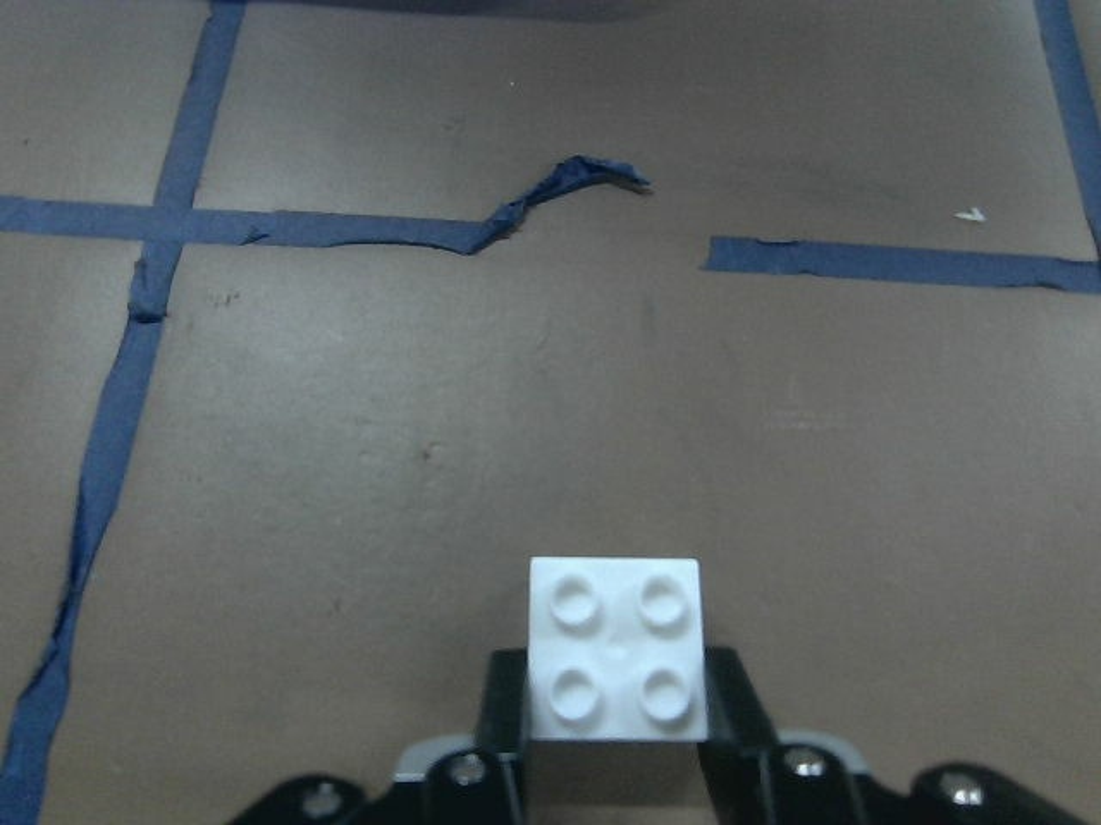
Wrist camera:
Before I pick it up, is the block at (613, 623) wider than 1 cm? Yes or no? Yes
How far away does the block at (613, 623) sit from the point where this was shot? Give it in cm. 15.0
